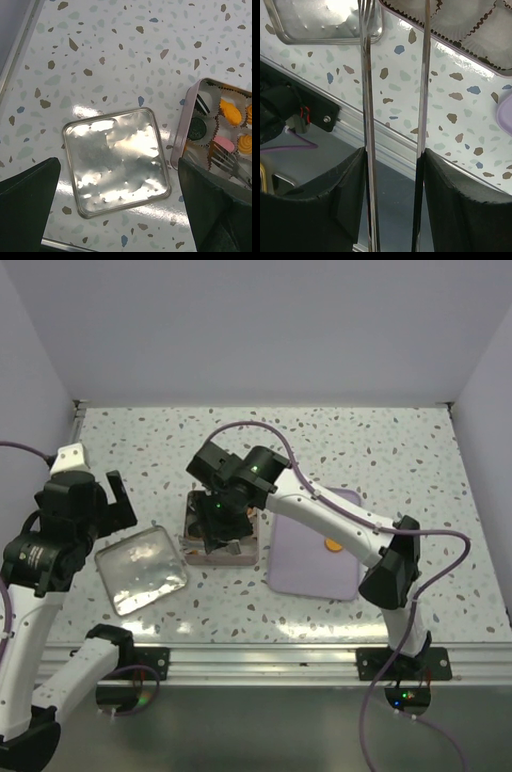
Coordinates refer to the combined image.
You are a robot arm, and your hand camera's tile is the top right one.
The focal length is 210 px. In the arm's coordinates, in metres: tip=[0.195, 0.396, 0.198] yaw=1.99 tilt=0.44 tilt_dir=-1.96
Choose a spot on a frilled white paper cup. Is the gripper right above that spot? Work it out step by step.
Frilled white paper cup: at (461, 18)
Spot straight below the gripper: (435, 73)
Gap right in the picture ≈ 0.026 m
Gap up in the picture ≈ 0.073 m
Picture right, in the arm's axes = (cos(yaw), sin(yaw)) = (cos(1.99), sin(1.99)) = (-0.407, 0.913)
Picture up, in the arm's axes = (-sin(yaw), cos(yaw)) = (-0.913, -0.407)
Move = gap right × picture right + gap up × picture up = 0.026 × (-0.407, 0.913) + 0.073 × (-0.913, -0.407) = (-0.077, -0.006) m
Goal = tip + move = (0.195, 0.396) + (-0.077, -0.006) = (0.118, 0.390) m
Length of the move = √((-0.077)² + (-0.006)²) = 0.077 m
Lined up (within 0.02 m)? 0.077 ≥ 0.02, so no
